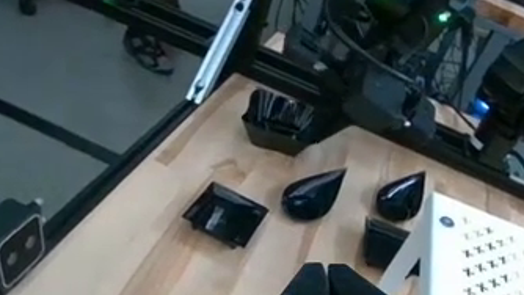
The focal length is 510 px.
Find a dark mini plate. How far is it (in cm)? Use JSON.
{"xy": [226, 215], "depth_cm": 46.6}
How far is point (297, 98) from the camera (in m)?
0.69
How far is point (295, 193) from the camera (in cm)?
51.6
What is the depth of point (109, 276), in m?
0.39
